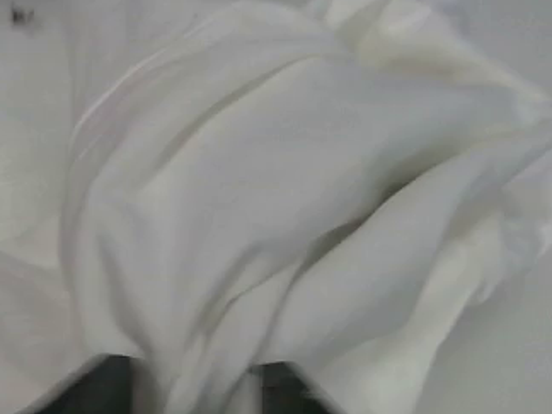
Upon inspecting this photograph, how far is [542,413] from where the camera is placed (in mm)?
463

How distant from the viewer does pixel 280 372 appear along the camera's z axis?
12.5 cm

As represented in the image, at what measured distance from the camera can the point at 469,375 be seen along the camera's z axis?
0.453 m

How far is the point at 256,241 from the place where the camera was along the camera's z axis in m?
0.162

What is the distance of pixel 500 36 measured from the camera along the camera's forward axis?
19.79 inches

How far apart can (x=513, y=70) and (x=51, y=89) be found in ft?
1.045

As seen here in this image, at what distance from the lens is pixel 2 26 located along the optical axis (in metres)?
0.409

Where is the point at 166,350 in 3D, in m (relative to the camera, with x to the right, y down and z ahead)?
(-0.026, 0.034, 0.153)

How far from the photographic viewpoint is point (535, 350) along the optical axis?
0.470 m

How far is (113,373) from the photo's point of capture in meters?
0.124

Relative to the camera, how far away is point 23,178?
396 mm

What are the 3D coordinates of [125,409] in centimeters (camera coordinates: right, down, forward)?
(-3.1, 4.1, 13.1)

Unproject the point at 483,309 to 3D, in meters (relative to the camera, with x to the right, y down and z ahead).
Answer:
(0.141, 0.071, 0.464)

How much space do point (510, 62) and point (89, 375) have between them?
1.478 ft
